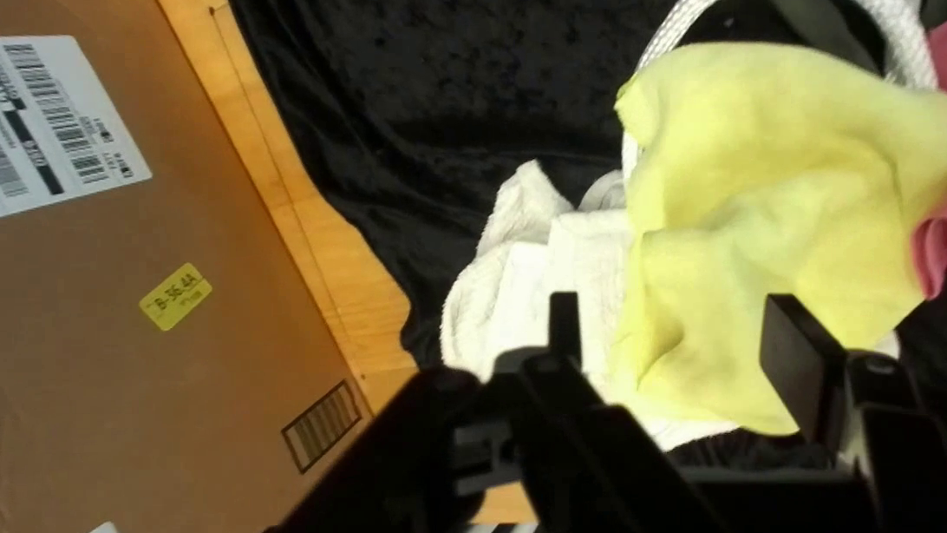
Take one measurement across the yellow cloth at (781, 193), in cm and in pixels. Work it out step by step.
Real span ≈ 15.9 cm
Opposite edges: (742, 424), (807, 49)
Span in the image = √((807 - 742)² + (424 - 49)²) = 381 px
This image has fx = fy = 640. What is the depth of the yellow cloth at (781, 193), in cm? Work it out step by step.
Distance = focal length × real span / span in the image = 640 × 15.9 / 381 = 26.7 cm
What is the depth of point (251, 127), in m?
0.498
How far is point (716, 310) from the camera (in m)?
0.261
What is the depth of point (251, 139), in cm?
50.2
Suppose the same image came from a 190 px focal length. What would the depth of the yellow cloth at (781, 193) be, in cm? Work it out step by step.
Distance = focal length × real span / span in the image = 190 × 15.9 / 381 = 7.9 cm
